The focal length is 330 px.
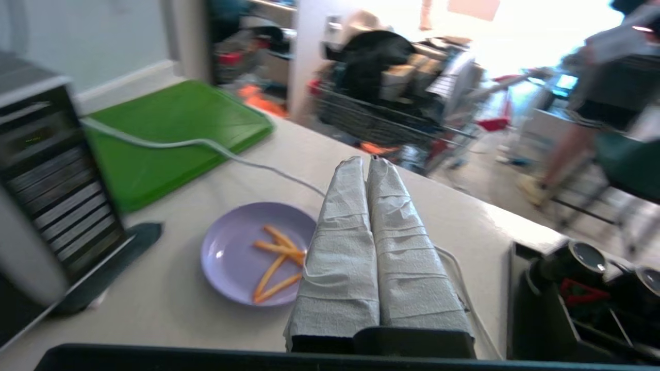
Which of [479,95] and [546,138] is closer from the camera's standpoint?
[479,95]

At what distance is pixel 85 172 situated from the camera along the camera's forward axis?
1.156ft

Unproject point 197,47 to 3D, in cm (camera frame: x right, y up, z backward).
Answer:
(-36.7, 38.2, -91.0)

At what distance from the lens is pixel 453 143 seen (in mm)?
1118

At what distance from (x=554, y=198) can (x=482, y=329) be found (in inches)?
71.18

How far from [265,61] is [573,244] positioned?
145.5 centimetres

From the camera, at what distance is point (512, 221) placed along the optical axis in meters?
0.701

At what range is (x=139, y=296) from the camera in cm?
45.8

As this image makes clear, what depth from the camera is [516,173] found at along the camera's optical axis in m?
2.224

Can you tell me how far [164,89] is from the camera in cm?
79.2

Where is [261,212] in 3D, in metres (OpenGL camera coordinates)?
(-0.121, -0.044, -0.580)

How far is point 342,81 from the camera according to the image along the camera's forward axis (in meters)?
1.162

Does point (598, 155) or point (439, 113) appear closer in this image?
point (439, 113)

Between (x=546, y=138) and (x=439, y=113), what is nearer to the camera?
(x=439, y=113)

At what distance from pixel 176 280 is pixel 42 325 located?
157mm

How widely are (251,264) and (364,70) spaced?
80.3 centimetres

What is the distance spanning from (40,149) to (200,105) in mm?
495

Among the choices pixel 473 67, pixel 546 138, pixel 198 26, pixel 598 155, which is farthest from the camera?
pixel 546 138

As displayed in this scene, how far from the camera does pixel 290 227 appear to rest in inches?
22.78

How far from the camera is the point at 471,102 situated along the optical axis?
3.601 feet

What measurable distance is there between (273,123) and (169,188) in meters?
0.277

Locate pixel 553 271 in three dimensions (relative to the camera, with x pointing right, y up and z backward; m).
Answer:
(0.358, -0.138, -0.533)

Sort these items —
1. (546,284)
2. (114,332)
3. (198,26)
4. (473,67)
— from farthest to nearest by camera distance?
(473,67) > (198,26) > (546,284) > (114,332)
